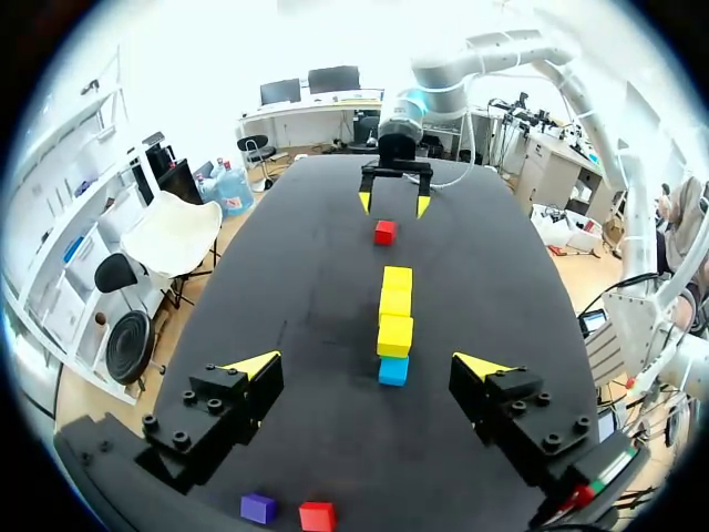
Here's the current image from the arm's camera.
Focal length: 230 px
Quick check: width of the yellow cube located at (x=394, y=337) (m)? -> 0.029 metres
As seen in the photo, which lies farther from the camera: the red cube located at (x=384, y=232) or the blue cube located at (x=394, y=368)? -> the red cube
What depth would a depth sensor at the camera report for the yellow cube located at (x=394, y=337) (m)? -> 0.205 metres
